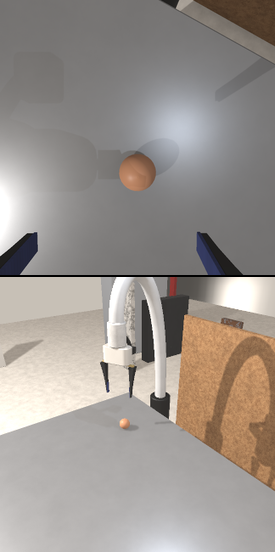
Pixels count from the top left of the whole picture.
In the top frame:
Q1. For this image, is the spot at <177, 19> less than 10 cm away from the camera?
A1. no

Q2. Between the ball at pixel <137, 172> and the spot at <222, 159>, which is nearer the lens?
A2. the ball at pixel <137, 172>

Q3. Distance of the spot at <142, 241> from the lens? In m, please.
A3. 0.287 m

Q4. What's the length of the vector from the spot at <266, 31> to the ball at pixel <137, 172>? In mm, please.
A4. 822 mm

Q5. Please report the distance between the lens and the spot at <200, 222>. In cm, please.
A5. 28.6 cm

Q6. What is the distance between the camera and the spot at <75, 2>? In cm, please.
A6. 25.8 cm

